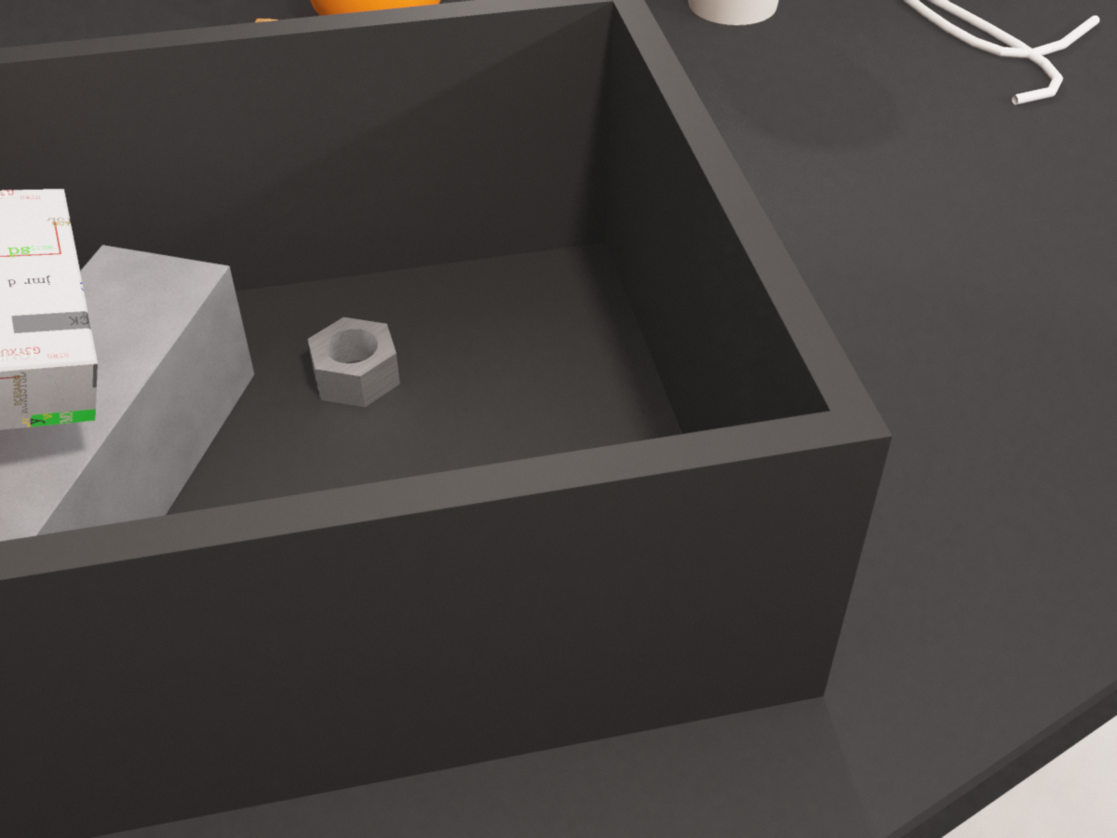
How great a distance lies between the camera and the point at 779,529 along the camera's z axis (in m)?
0.341

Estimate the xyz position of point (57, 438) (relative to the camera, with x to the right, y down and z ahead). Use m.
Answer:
(-0.163, 0.006, 0.409)

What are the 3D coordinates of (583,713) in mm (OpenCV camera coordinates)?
(8, 90, 384)

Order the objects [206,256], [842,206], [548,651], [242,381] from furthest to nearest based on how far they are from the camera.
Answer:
1. [842,206]
2. [206,256]
3. [242,381]
4. [548,651]

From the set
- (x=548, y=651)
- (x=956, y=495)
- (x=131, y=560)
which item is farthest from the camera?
(x=956, y=495)

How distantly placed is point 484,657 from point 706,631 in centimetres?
6.6

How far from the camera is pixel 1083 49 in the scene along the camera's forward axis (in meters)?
0.710

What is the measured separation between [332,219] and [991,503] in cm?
29.0

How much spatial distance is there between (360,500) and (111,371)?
166 mm

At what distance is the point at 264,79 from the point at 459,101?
0.253ft

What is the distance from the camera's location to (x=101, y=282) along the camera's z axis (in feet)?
1.530

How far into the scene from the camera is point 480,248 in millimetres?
564

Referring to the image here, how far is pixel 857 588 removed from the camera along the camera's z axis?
1.441 feet

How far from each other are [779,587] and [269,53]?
0.281 meters

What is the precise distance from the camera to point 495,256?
0.569 m

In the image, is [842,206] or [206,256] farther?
[842,206]

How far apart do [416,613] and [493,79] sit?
25.7 cm

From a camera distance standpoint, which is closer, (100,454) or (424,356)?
(100,454)

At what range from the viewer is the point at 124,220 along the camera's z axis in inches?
20.30

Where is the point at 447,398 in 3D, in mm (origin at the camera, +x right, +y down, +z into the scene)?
(-44, -8, 503)

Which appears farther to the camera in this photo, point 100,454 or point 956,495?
point 956,495

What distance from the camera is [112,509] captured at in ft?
1.382

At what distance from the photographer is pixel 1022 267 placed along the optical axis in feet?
1.864
